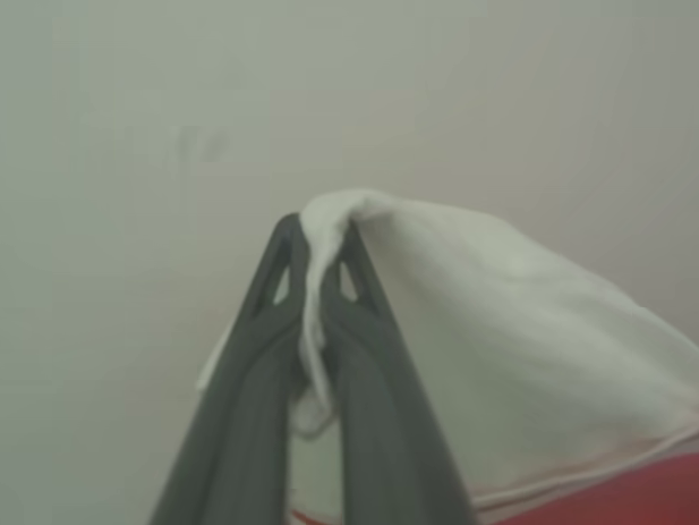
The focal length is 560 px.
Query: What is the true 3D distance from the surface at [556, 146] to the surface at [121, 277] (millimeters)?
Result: roughly 226 mm
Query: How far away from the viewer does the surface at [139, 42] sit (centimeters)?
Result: Around 23 cm.
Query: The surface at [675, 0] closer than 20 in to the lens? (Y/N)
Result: Y
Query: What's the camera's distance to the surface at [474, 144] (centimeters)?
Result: Maybe 27 cm.
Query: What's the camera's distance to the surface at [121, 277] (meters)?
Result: Depth: 0.28 m.
